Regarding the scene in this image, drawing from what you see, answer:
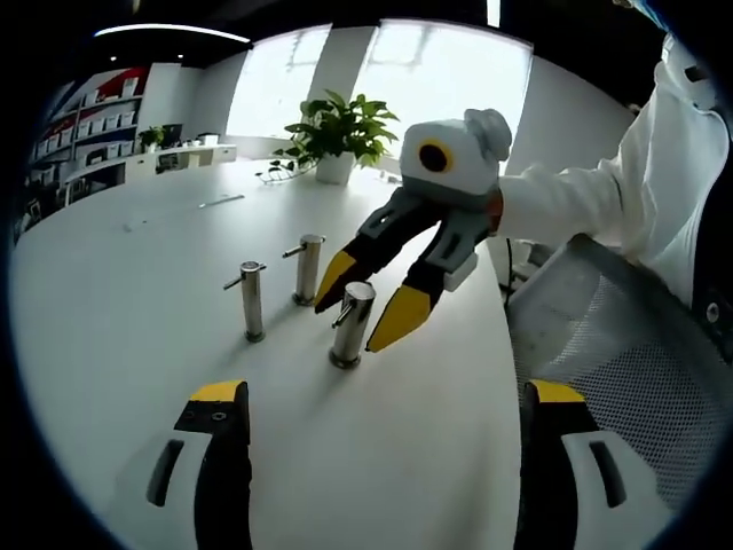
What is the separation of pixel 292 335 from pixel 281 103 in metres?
3.629

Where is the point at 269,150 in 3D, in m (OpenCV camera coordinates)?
(-1.556, -1.799, 2.771)

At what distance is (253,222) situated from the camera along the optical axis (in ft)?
1.169

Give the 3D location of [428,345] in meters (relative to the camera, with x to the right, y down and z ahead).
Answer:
(0.044, 0.061, 0.217)

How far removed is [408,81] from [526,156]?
143.9cm

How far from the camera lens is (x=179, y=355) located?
0.412 feet

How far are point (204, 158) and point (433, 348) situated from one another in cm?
352.6

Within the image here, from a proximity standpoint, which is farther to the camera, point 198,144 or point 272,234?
point 198,144

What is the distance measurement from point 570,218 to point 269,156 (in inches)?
140.00

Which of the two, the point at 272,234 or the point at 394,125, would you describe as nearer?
the point at 272,234

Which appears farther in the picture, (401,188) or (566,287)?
(566,287)

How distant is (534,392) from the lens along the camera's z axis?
0.085m

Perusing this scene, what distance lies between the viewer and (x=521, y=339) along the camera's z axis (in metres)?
0.273

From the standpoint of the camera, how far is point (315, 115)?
0.698 m

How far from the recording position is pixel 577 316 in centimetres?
22.8

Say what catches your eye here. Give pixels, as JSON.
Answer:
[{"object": "grey mesh chair", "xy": [619, 345]}]

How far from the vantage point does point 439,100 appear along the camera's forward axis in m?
1.920

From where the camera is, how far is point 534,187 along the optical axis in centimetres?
20.1
